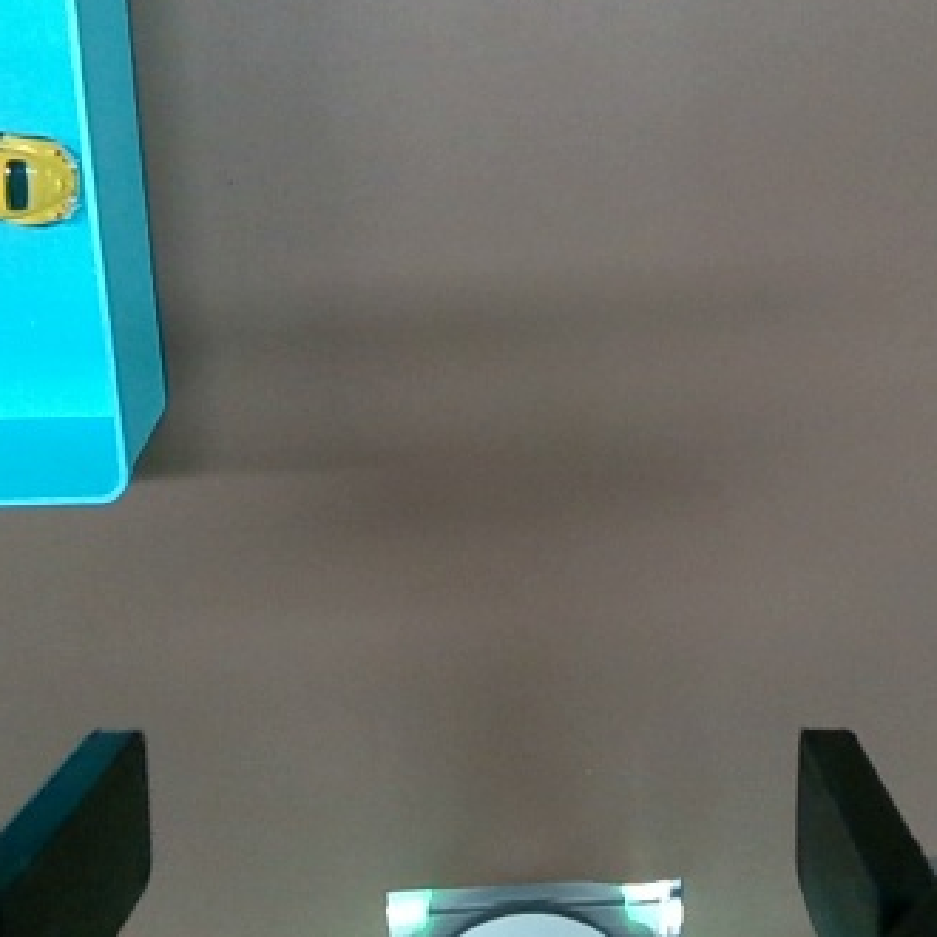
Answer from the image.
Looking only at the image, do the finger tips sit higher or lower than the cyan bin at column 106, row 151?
Lower
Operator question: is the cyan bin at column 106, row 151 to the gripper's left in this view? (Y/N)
Y
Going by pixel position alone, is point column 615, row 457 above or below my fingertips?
Above
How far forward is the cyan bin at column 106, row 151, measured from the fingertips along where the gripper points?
About 14.3 in
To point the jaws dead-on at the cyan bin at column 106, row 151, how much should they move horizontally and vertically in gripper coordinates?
7.8 in to the left, 4.6 in up
